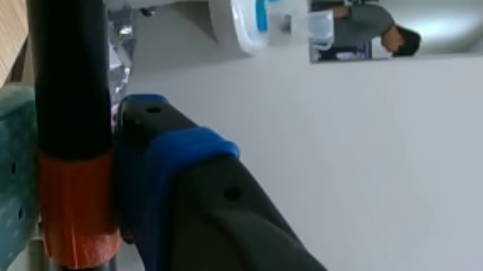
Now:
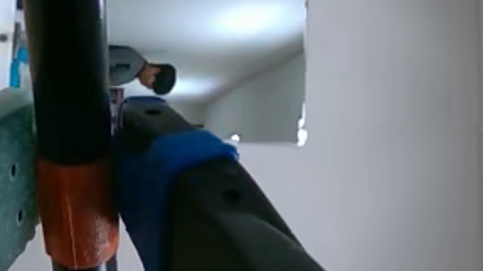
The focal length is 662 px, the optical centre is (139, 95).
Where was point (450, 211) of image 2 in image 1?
out of view
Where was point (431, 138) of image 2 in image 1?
out of view
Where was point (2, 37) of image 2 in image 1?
out of view
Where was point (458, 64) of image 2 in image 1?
out of view
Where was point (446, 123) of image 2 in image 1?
out of view
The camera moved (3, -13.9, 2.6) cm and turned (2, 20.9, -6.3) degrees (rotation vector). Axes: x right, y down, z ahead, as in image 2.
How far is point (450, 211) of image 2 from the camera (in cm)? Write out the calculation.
Same point in image 1: out of view, so can't triangulate
Depth ~ 247.3 cm
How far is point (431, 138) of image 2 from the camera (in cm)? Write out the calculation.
Same point in image 1: out of view, so can't triangulate
Depth ~ 250.3 cm
